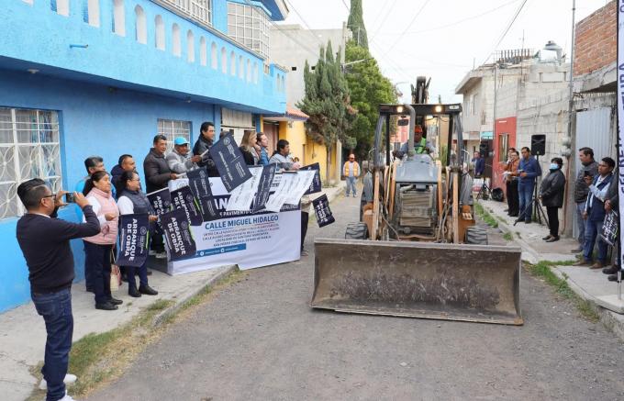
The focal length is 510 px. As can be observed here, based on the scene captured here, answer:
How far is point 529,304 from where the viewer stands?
661 centimetres

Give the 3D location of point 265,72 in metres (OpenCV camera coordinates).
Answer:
(-1.41, -3.88, 15.58)

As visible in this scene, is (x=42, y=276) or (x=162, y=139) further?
(x=162, y=139)

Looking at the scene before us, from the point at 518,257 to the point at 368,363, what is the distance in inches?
88.7

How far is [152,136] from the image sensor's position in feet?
32.0

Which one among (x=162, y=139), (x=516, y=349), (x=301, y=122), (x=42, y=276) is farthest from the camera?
(x=301, y=122)

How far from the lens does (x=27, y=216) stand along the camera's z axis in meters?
3.83

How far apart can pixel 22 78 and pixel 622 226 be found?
7.22m

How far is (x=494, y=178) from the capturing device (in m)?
20.8

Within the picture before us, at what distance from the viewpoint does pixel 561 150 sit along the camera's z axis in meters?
11.8

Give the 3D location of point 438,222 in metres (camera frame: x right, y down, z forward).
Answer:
(1.82, 0.32, 7.38)

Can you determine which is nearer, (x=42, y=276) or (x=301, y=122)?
(x=42, y=276)

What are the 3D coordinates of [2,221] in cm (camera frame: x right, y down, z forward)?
(-364, 25, 601)

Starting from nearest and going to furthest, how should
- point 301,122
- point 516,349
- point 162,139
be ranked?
1. point 516,349
2. point 162,139
3. point 301,122

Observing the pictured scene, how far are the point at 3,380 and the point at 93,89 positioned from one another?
4.74 m

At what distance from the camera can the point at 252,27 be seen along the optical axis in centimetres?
1496

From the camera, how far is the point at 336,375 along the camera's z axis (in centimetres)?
450

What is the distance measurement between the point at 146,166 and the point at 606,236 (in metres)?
6.55

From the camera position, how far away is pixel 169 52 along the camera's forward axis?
29.2ft

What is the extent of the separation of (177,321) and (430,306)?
9.72 feet

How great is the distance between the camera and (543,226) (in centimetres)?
1235

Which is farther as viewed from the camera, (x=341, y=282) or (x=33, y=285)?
(x=341, y=282)

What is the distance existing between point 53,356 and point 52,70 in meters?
3.81
